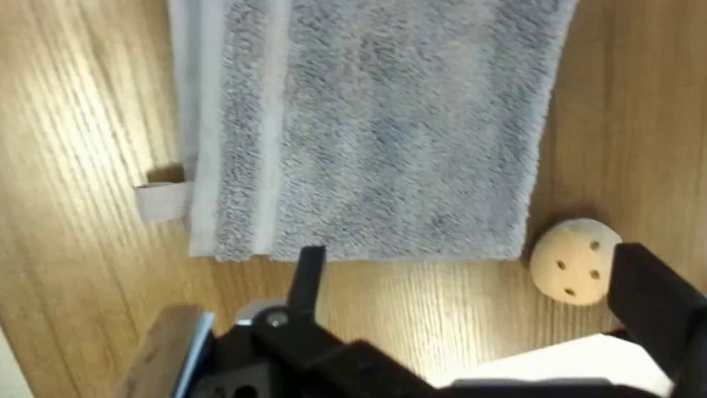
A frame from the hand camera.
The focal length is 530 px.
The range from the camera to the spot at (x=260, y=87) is 24.8cm.
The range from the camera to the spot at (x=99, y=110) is 24.8cm.
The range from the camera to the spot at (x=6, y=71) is 23.6cm.
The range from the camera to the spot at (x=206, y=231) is 26.6cm.
